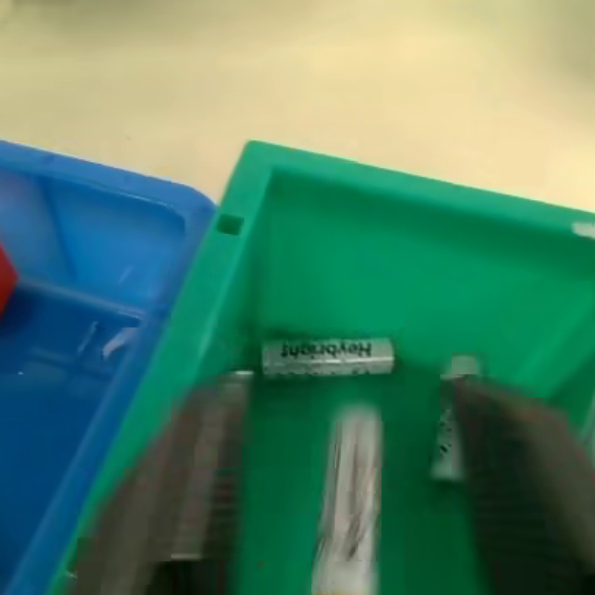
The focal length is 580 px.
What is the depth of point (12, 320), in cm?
21.9
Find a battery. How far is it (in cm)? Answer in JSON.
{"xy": [344, 512], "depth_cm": 16.8}
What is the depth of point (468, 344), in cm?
19.9
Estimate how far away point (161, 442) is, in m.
0.075
